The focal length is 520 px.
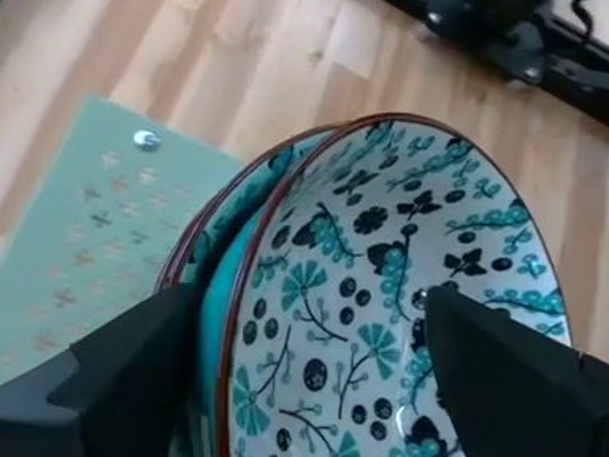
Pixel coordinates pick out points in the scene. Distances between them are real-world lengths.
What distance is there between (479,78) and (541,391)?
1.507 ft

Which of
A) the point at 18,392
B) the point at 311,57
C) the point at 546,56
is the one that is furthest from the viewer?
the point at 546,56

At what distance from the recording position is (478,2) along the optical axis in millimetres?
444

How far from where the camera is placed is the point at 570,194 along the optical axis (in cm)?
48.9

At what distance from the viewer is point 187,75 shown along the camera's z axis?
15.06 inches

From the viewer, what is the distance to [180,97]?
14.81 inches

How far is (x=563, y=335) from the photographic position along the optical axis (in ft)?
0.51

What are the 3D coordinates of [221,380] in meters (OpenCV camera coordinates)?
(-0.015, 0.027, 0.091)

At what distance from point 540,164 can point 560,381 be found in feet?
1.51

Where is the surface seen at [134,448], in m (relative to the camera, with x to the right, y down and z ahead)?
(-0.024, 0.031, 0.071)

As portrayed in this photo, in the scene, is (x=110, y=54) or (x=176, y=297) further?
(x=110, y=54)

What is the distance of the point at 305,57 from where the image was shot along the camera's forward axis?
1.387 feet

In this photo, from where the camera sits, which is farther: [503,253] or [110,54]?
[110,54]

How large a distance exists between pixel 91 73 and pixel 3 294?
0.23 m

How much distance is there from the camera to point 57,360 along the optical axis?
68mm

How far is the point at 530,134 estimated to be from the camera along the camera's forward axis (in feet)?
1.60

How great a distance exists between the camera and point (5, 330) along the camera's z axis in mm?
170

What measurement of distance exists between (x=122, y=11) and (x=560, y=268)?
0.42 meters

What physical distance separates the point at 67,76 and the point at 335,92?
0.21 meters

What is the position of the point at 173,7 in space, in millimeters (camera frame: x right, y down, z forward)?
(-102, -173, 392)

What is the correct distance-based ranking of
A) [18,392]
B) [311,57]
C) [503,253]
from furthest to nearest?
[311,57]
[503,253]
[18,392]

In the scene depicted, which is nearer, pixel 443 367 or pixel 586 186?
pixel 443 367

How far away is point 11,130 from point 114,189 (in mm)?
189
